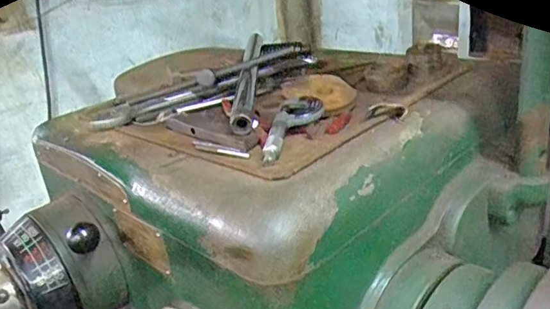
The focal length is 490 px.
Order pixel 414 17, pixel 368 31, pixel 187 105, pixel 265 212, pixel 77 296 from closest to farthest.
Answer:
pixel 265 212 → pixel 77 296 → pixel 187 105 → pixel 414 17 → pixel 368 31

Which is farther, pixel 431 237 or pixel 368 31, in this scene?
pixel 368 31

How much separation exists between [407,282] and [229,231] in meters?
0.180

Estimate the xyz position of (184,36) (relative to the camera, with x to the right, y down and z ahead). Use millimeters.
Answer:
(-378, -493, 2050)

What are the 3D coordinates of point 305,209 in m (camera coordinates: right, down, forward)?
(0.025, 0.046, 0.404)

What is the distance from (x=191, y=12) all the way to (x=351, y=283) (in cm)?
177.4

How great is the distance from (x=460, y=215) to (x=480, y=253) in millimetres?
98

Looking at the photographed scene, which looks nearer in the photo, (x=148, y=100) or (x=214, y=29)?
(x=148, y=100)

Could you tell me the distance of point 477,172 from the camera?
1.818ft

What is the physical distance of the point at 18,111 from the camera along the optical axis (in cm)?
174.0

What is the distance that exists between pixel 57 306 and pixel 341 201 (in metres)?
0.371

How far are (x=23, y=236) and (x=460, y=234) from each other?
19.10 inches

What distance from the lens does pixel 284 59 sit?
0.760 meters

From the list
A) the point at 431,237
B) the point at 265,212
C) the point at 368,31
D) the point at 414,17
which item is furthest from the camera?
the point at 368,31

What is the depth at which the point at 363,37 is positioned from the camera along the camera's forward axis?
6.604 ft

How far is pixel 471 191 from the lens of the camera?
536mm

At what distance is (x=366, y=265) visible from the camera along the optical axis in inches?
17.97

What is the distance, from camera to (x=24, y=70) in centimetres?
185.3

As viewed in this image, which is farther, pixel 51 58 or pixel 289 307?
pixel 51 58

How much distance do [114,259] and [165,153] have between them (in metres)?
0.162

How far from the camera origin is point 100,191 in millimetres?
567

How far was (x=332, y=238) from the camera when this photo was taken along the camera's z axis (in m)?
0.414

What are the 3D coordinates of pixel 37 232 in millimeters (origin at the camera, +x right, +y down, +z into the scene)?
(-279, 92, 577)
